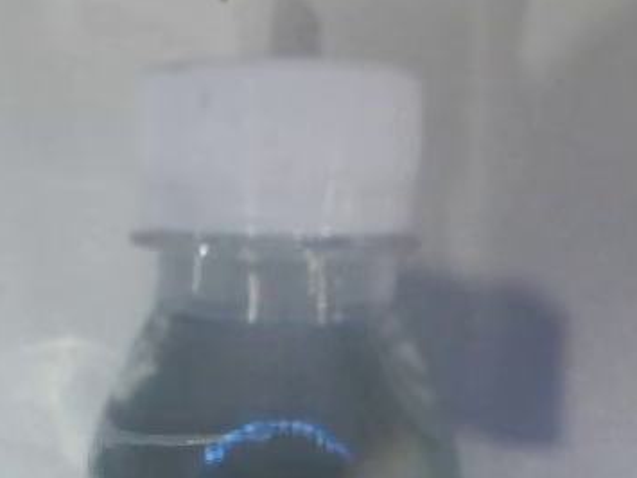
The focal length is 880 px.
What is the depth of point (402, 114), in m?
0.127
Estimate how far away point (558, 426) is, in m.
0.134
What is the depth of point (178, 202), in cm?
13.3
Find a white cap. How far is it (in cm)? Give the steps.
Location: (275, 148)
Edges: (138, 143), (418, 151)
Span in pixels = √((418 - 138)² + (151 - 143)²) = 280 px
Physical span ≈ 4.1 cm
Distance = focal length × physical span / span in pixels = 880 × 4.1 / 280 = 12.9 cm
